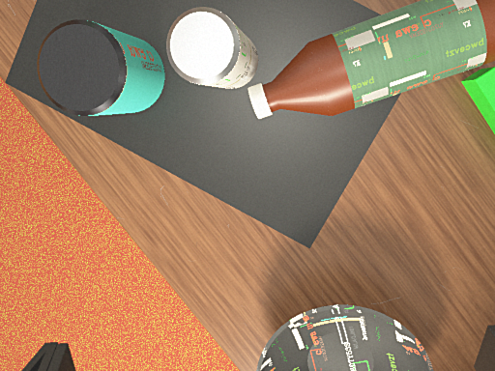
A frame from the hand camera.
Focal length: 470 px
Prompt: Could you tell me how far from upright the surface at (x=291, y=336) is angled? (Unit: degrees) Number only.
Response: 47

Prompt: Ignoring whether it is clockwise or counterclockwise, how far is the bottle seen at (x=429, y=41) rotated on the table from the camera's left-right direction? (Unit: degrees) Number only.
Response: 19

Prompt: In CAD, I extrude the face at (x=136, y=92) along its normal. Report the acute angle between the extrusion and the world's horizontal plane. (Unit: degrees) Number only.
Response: 0

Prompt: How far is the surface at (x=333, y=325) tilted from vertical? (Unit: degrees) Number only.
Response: 53

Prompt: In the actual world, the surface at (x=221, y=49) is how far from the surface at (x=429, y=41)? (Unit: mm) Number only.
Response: 168

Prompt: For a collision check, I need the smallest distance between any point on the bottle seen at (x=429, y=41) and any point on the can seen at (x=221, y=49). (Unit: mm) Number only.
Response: 7

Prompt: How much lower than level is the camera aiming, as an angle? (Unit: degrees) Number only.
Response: 78

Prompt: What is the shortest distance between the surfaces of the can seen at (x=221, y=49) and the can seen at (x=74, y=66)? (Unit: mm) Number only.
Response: 41

